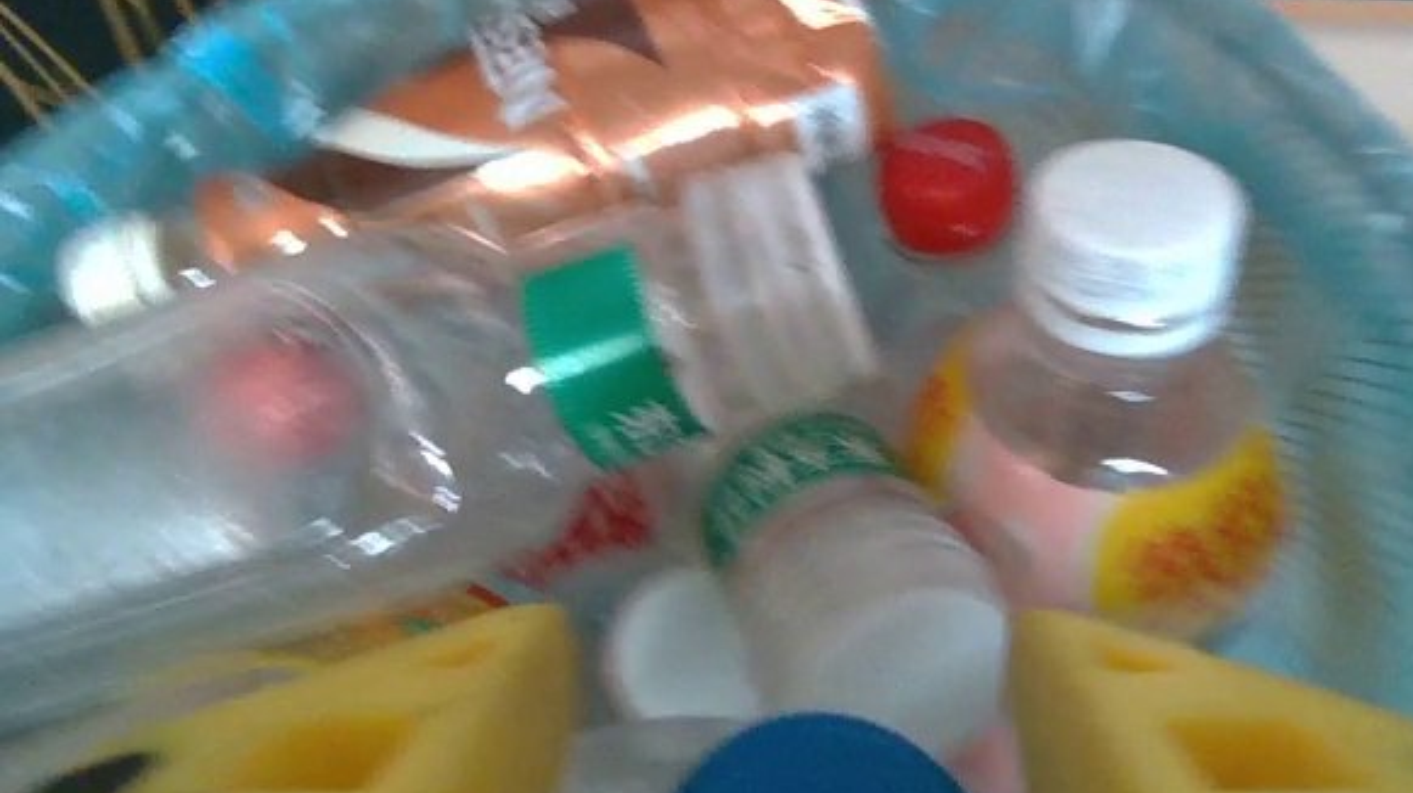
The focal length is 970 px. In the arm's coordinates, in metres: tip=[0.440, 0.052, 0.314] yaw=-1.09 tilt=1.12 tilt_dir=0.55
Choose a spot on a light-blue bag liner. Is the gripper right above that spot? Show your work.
Light-blue bag liner: pixel (1363, 276)
Spot straight below the gripper: (821, 733)
Error right in the image ≈ 0.085 m
Error up in the image ≈ 0.063 m
Image right, in the arm's axes = (cos(yaw), sin(yaw)) = (cos(-1.09), sin(-1.09)) = (0.462, -0.887)
Image up, in the arm's axes = (-sin(yaw), cos(yaw)) = (0.887, 0.462)
Move = error right × image right + error up × image up = 0.085 × (0.462, -0.887) + 0.063 × (0.887, 0.462) = (0.095, -0.046) m
New position = tip + move = (0.440, 0.052) + (0.095, -0.046) = (0.535, 0.006) m
Length of the move = √(0.095² + (-0.046)²) = 0.106 m
Lined up (within 0.02 m)? 0.106 ≥ 0.02, so no
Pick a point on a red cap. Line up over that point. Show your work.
Red cap: pixel (944, 181)
Spot straight below the gripper: (821, 733)
Error right in the image ≈ 0.026 m
Error up in the image ≈ 0.115 m
Image right, in the arm's axes = (cos(yaw), sin(yaw)) = (cos(-1.09), sin(-1.09)) = (0.462, -0.887)
Image up, in the arm's axes = (-sin(yaw), cos(yaw)) = (0.887, 0.462)
Move = error right × image right + error up × image up = 0.026 × (0.462, -0.887) + 0.115 × (0.887, 0.462) = (0.114, 0.030) m
New position = tip + move = (0.440, 0.052) + (0.114, 0.030) = (0.554, 0.082) m
Length of the move = √(0.114² + 0.030²) = 0.118 m
Lined up before moving (within 0.02 m)? 0.118 ≥ 0.02, so no
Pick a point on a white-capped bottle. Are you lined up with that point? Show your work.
White-capped bottle: pixel (1105, 422)
Spot straight below the gripper: (821, 733)
Error right in the image ≈ 0.044 m
Error up in the image ≈ 0.048 m
Image right, in the arm's axes = (cos(yaw), sin(yaw)) = (cos(-1.09), sin(-1.09)) = (0.462, -0.887)
Image up, in the arm's axes = (-sin(yaw), cos(yaw)) = (0.887, 0.462)
Move = error right × image right + error up × image up = 0.044 × (0.462, -0.887) + 0.048 × (0.887, 0.462) = (0.063, -0.017) m
New position = tip + move = (0.440, 0.052) + (0.063, -0.017) = (0.503, 0.035) m
Length of the move = √(0.063² + (-0.017)²) = 0.065 m
Lined up (within 0.02 m)? 0.065 ≥ 0.02, so no
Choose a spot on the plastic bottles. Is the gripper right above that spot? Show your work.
Plastic bottles: pixel (755, 263)
Spot straight below the gripper: (821, 733)
Error right in the image ≈ -0.007 m
Error up in the image ≈ 0.063 m
Image right, in the arm's axes = (cos(yaw), sin(yaw)) = (cos(-1.09), sin(-1.09)) = (0.462, -0.887)
Image up, in the arm's axes = (-sin(yaw), cos(yaw)) = (0.887, 0.462)
Move = error right × image right + error up × image up = -0.007 × (0.462, -0.887) + 0.063 × (0.887, 0.462) = (0.053, 0.035) m
New position = tip + move = (0.440, 0.052) + (0.053, 0.035) = (0.493, 0.087) m
Length of the move = √(0.053² + 0.035²) = 0.064 m
Lined up (within 0.02 m)? 0.064 ≥ 0.02, so no
